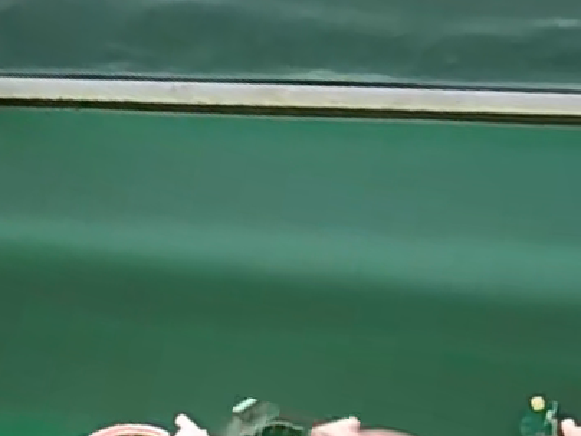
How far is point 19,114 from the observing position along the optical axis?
2.861ft

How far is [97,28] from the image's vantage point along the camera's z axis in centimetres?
104.6

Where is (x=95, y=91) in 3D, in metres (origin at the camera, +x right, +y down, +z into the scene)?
(-0.193, -0.125, 0.891)

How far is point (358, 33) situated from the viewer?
0.981m

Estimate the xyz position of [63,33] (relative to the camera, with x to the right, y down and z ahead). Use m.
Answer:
(-0.259, -0.210, 1.030)

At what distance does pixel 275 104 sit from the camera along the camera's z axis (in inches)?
32.86

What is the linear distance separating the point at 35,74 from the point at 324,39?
1.011 ft

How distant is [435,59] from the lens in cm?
91.1

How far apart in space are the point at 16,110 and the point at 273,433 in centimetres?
48.0

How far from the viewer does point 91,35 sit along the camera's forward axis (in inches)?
40.69

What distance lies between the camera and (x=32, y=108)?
0.882 m

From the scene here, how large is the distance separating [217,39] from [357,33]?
0.525 feet

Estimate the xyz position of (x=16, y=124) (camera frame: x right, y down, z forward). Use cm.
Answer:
(-26.4, -9.0, 86.6)

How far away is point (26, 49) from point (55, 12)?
78mm

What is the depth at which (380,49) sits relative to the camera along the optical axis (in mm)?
943

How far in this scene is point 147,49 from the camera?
1012 millimetres
